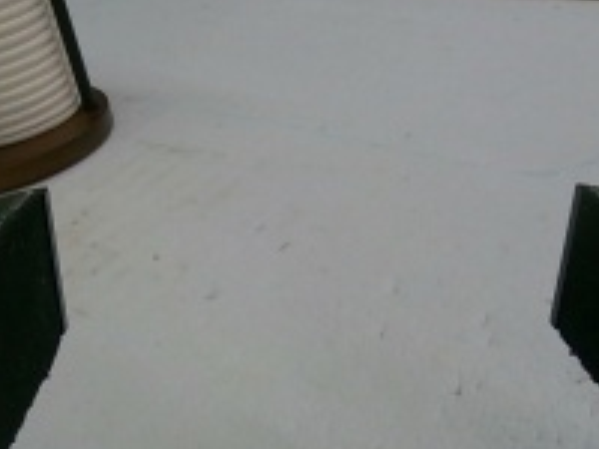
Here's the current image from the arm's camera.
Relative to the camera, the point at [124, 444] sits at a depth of 157 mm.
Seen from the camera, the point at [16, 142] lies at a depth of 283 mm.
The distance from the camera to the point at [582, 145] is 255 mm.
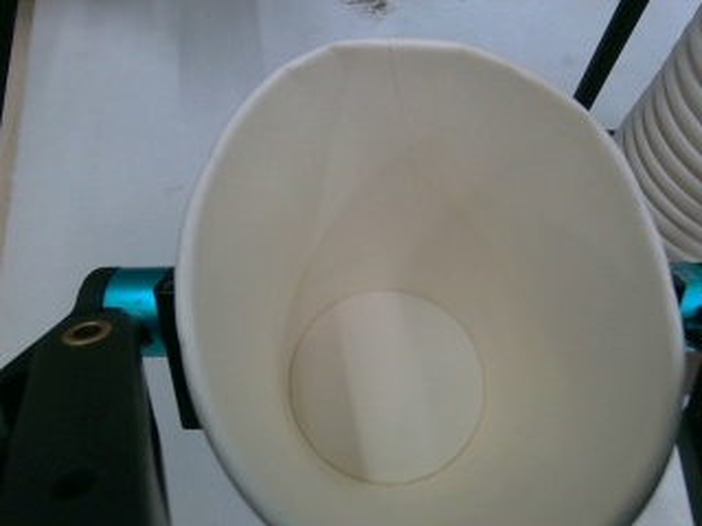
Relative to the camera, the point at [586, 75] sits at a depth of 137 mm.
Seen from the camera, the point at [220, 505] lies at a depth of 133 mm.
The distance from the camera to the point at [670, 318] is 65 mm.
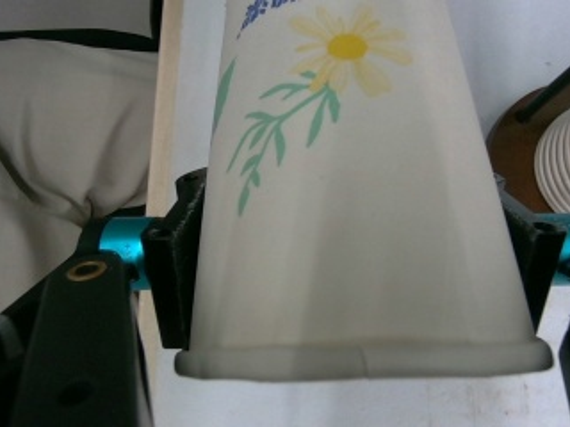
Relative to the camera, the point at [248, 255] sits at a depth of 74 mm.
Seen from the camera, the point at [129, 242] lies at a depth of 83 mm.
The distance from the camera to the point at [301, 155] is 78 mm.
